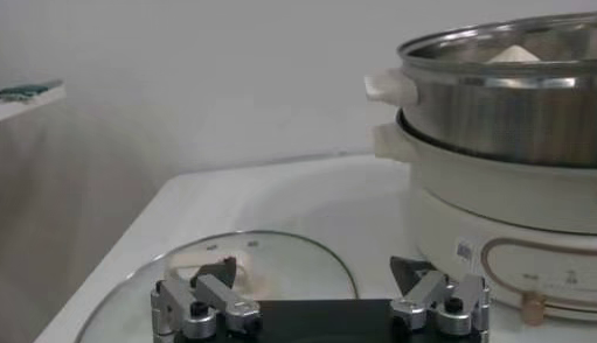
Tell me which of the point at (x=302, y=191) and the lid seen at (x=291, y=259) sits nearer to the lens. lid seen at (x=291, y=259)
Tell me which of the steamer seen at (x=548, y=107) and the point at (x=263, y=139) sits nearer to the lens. steamer seen at (x=548, y=107)
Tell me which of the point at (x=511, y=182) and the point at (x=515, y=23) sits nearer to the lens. point at (x=511, y=182)
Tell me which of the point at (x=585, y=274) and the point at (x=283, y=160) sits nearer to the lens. point at (x=585, y=274)
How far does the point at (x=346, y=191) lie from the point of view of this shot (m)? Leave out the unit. 0.594
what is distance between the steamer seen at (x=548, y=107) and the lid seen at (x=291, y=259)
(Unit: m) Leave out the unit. 0.298
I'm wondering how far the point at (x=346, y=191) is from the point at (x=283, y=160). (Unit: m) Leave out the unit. 0.194
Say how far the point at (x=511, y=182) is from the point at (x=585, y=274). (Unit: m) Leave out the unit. 0.089
